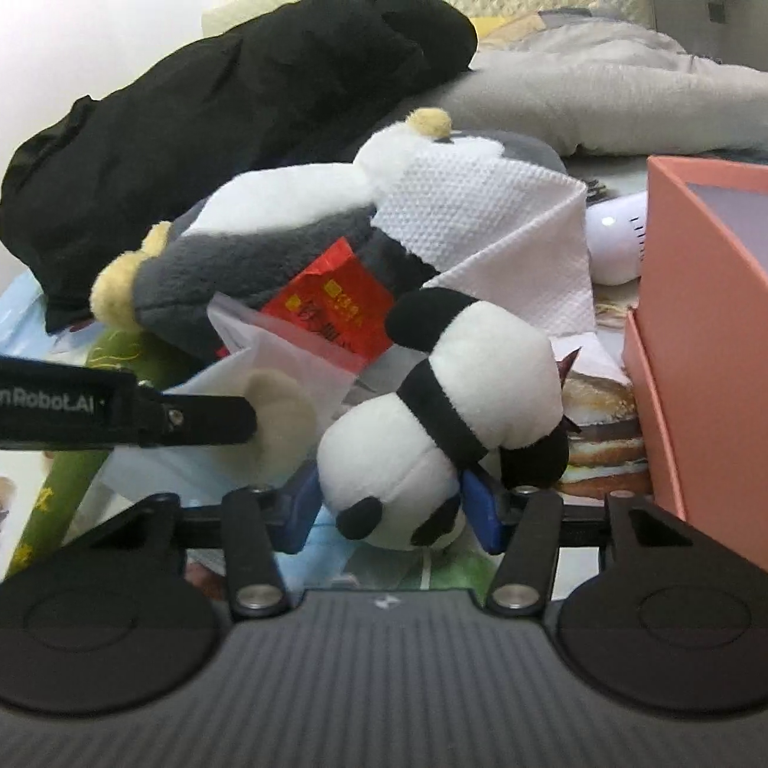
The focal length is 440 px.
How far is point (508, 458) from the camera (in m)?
0.159
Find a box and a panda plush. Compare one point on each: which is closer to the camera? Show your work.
Box: pixel (741, 334), depth ≈ 9.5 cm
Panda plush: pixel (485, 390), depth ≈ 15.0 cm
Depths: 9.5 < 15.0
Closer: box
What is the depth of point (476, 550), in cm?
17.1
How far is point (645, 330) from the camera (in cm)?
19.6
